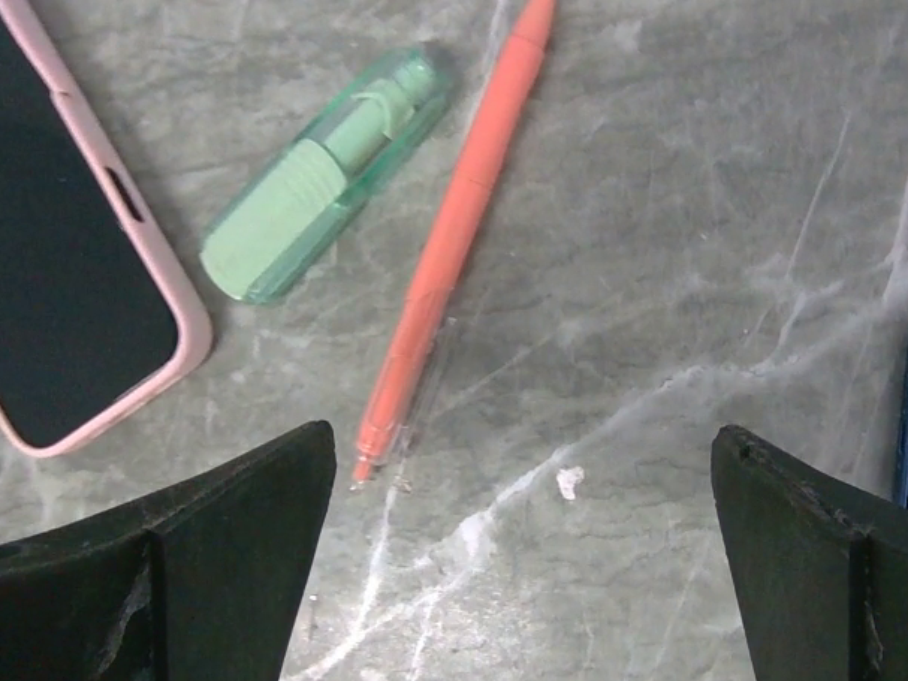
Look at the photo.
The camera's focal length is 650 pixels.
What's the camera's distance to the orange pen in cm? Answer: Approximately 17.2 centimeters.
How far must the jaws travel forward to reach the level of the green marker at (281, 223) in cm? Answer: Around 6.1 centimeters to go.
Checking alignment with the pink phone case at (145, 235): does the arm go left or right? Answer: Left, no doubt.
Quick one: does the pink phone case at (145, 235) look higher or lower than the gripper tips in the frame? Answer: In the frame, the pink phone case at (145, 235) appears higher than the gripper tips.
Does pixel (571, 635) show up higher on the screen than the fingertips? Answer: No.
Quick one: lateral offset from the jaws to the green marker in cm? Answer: Best guess: 6.8 centimeters to the left.
